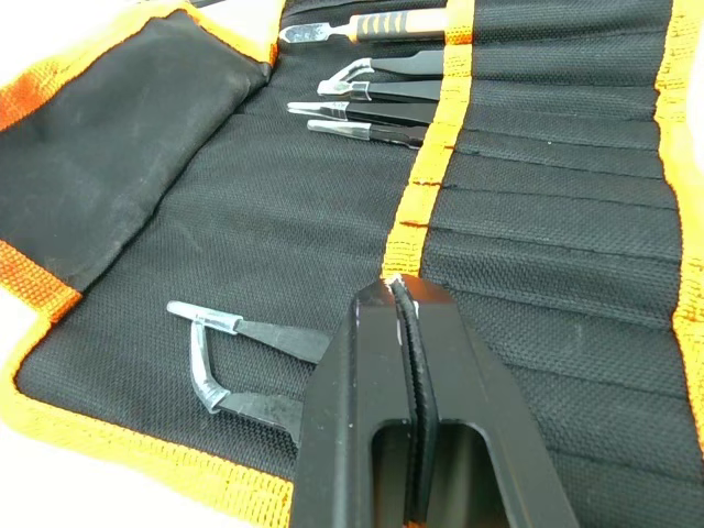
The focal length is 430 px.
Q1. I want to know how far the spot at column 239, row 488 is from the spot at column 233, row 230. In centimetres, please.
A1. It's about 7.2 cm.

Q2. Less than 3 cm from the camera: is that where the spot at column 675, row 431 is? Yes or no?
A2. no

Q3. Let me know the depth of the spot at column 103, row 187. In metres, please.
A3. 0.140 m, roughly.

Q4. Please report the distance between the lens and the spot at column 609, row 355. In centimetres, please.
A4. The spot at column 609, row 355 sits about 8.7 cm away.

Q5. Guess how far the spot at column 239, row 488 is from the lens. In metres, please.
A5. Roughly 0.085 m from the viewpoint.

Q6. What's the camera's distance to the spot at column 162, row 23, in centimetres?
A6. Maybe 16.2 cm.

